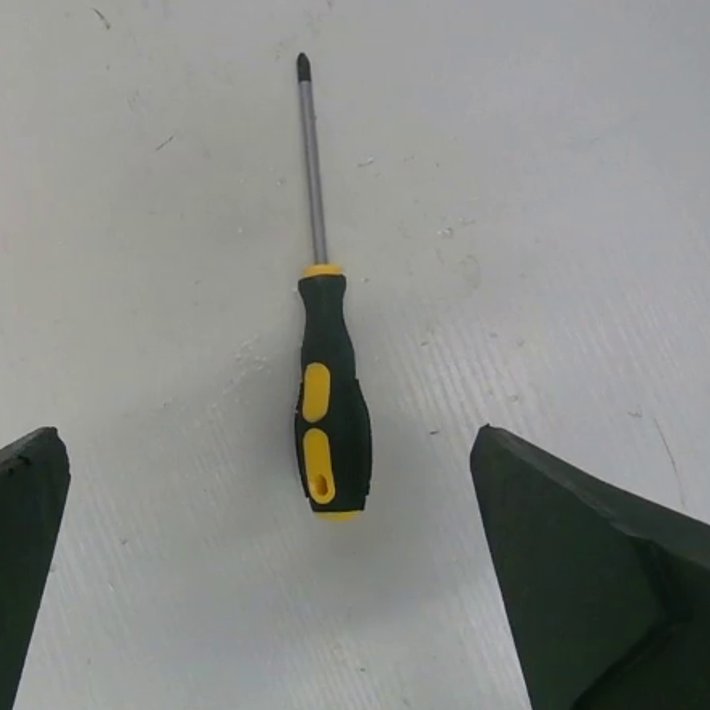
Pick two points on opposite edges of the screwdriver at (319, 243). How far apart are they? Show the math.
Actual size ~ 20.0 cm
Endpoints: (306, 56), (339, 520)
Size in pixels = sqrt((339 - 306)**2 + (520 - 56)**2) = 465 px
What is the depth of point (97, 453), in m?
0.308
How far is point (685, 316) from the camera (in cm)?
28.1
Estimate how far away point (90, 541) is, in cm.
30.6
